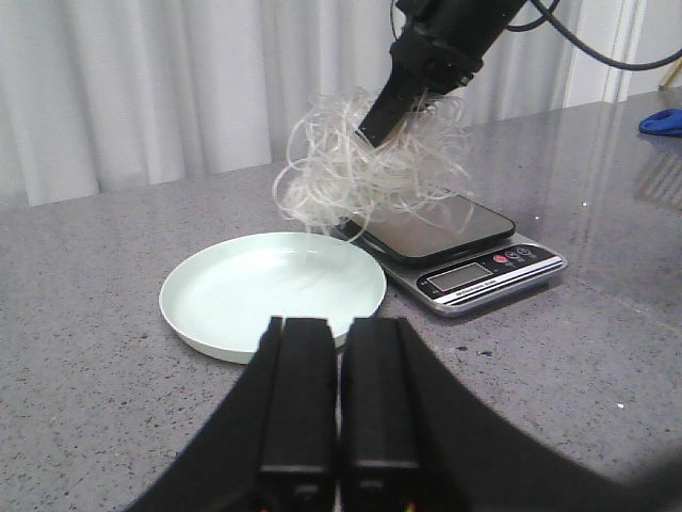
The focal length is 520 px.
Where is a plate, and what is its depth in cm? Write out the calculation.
Pixel: (218, 299)
Opposite edges: (163, 314), (382, 274)
Size in pixels = sqrt((382 - 163)^2 + (314 - 274)^2) = 223 px
Real size ≈ 17.7 cm
Distance = focal length * real size / size in pixels = 520 * 17.7 / 223 = 41.3 cm
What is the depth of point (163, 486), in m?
0.065
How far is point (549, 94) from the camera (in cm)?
105.7
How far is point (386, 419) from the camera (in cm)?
8.3
